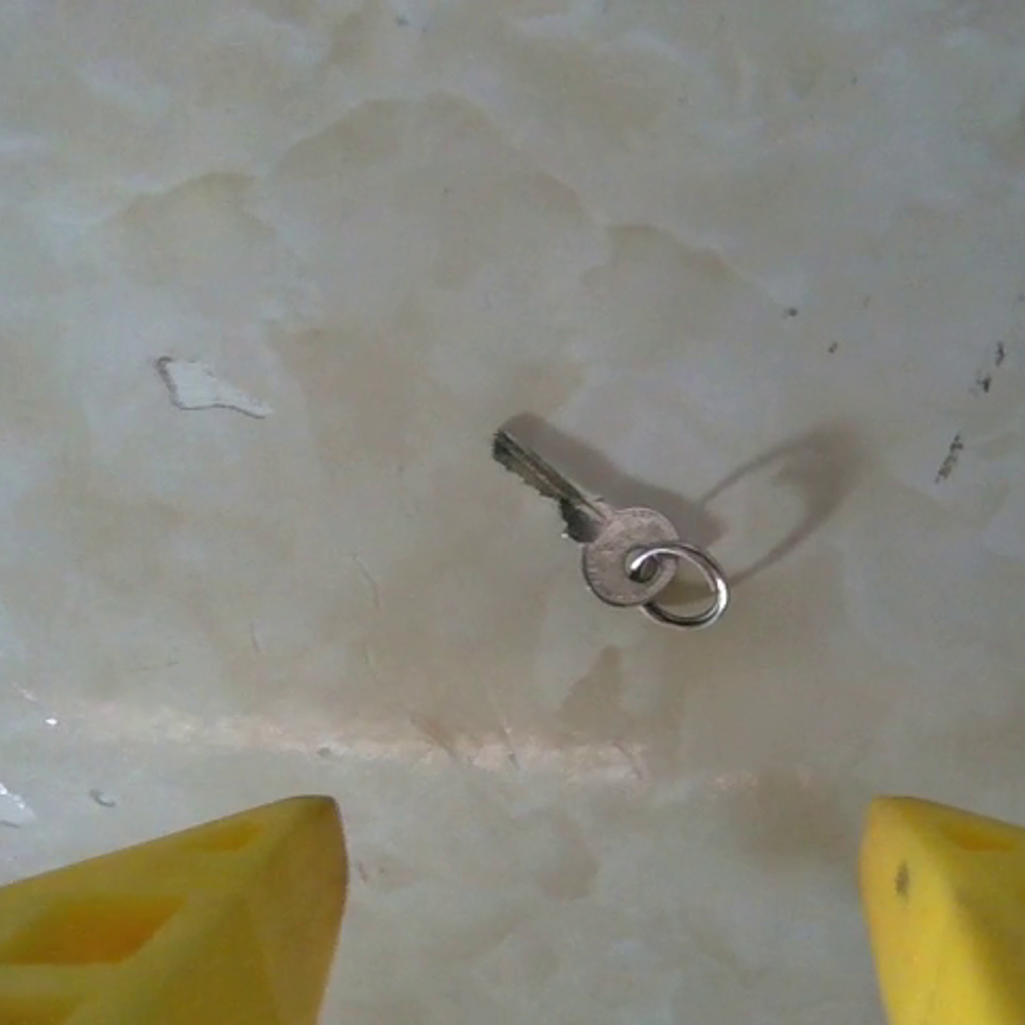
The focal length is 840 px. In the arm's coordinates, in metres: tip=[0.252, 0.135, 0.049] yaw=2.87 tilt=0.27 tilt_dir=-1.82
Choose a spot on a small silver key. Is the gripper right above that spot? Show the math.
Small silver key: at (594, 526)
Going straight down, the gripper lands at: (602, 695)
Offset right in the image ≈ -0.001 m
Offset up in the image ≈ 0.028 m
Image right, in the arm's axes = (cos(yaw), sin(yaw)) = (cos(2.87), sin(2.87)) = (-0.963, 0.268)
Image up, in the arm's axes = (-sin(yaw), cos(yaw)) = (-0.268, -0.963)
Move = offset right × image right + offset up × image up = -0.001 × (-0.963, 0.268) + 0.028 × (-0.268, -0.963) = (-0.007, -0.027) m
Goal = tip + move = (0.252, 0.135) + (-0.007, -0.027) = (0.245, 0.108) m
Length of the move = √((-0.007)² + (-0.027)²) = 0.028 m
Lined up (within 0.02 m)? 0.028 ≥ 0.02, so no
